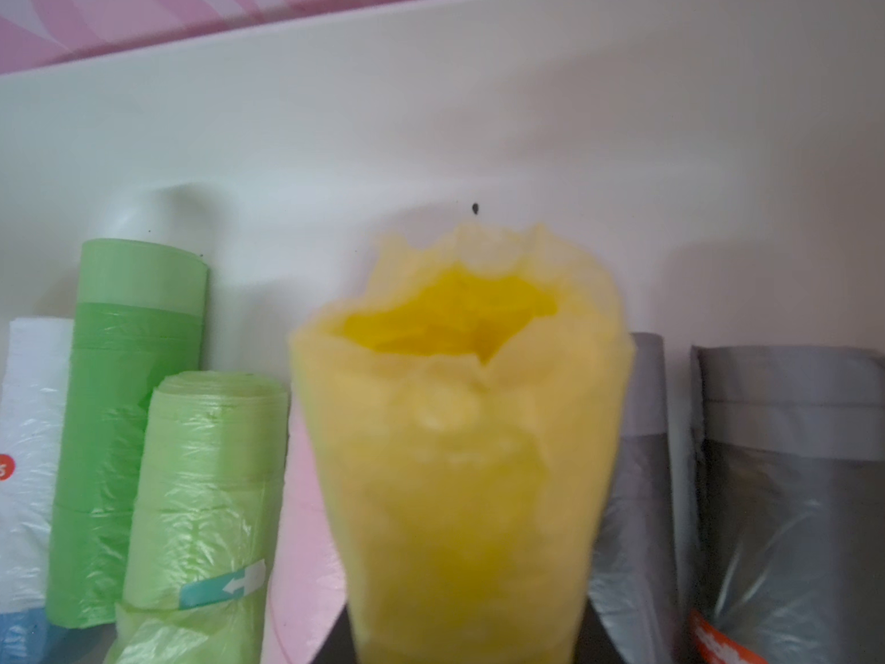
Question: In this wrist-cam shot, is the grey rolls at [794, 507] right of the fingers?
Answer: yes

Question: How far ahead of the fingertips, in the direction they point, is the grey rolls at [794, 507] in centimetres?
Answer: 0.9 cm

